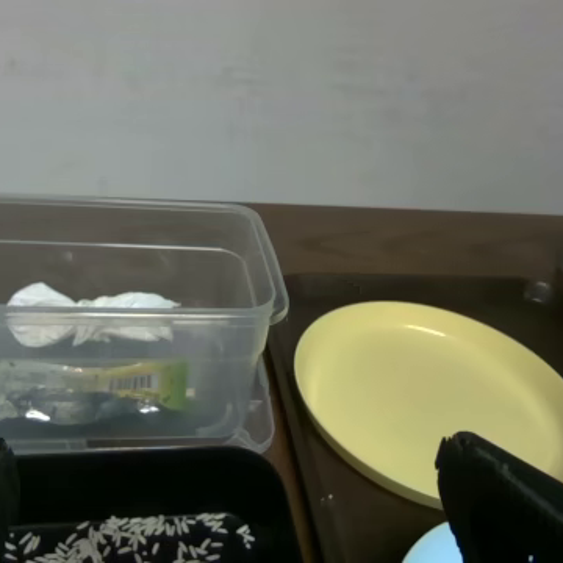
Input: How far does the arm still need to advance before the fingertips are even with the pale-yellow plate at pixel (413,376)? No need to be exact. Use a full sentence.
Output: The approach depth from the fingertips to the pale-yellow plate at pixel (413,376) is about 224 mm.
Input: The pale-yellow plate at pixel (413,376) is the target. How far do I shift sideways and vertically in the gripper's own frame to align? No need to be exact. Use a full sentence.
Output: To line the gripper up with the pale-yellow plate at pixel (413,376) in its own frame, it should move 134 mm right and 146 mm down.
